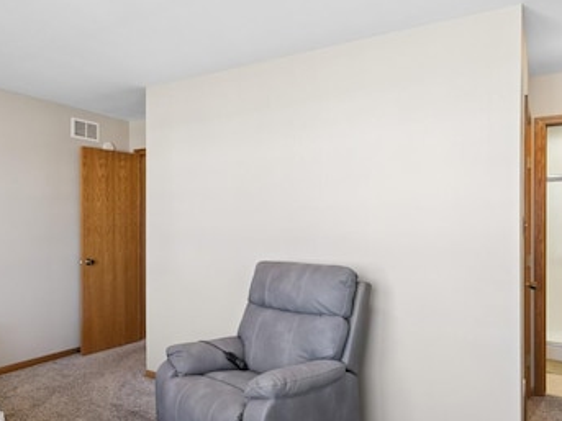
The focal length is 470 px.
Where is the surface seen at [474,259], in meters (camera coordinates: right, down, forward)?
(1.01, 0.27, 2.75)

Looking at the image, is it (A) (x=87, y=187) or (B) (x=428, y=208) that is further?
(A) (x=87, y=187)

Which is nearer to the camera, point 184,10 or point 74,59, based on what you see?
point 184,10

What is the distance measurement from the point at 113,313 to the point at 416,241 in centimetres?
316

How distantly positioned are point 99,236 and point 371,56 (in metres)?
3.02

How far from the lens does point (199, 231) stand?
11.9ft

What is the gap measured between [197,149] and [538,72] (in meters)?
2.60

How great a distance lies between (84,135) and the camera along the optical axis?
4.53m

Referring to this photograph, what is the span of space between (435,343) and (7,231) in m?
3.42

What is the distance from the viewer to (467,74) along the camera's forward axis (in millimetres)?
2790

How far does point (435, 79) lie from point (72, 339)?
383cm

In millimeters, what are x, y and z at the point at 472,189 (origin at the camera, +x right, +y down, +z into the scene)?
(1004, -111, 2764)

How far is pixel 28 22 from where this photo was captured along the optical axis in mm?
2531

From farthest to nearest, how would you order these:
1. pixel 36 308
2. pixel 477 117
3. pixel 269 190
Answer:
pixel 36 308
pixel 269 190
pixel 477 117

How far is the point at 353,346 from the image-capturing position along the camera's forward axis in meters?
2.62

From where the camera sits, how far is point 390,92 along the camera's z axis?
2981mm

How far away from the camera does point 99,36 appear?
9.19ft

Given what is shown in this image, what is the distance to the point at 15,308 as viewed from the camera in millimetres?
3810

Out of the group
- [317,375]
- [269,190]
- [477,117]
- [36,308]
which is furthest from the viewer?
[36,308]

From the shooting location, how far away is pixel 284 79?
3.31 m

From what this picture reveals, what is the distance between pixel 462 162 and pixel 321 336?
122 cm

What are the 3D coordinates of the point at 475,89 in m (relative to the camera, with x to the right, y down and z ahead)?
(1.02, -0.65, 2.77)

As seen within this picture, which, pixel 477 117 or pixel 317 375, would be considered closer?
pixel 317 375
